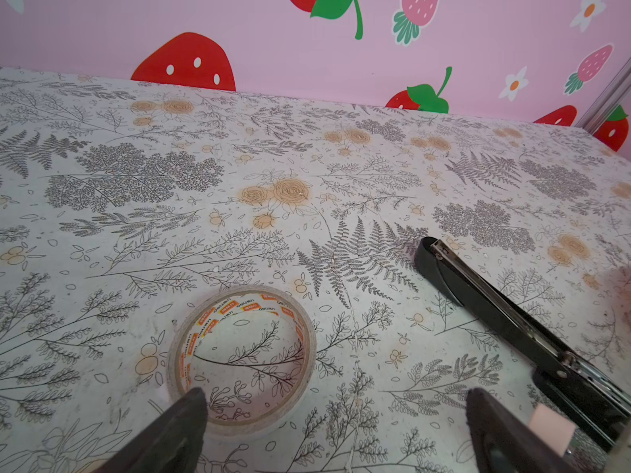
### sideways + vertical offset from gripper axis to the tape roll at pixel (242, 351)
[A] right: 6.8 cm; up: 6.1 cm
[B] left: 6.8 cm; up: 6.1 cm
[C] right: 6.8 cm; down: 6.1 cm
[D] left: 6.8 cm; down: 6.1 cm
D

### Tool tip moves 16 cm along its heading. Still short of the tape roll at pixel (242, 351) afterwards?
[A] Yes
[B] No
B

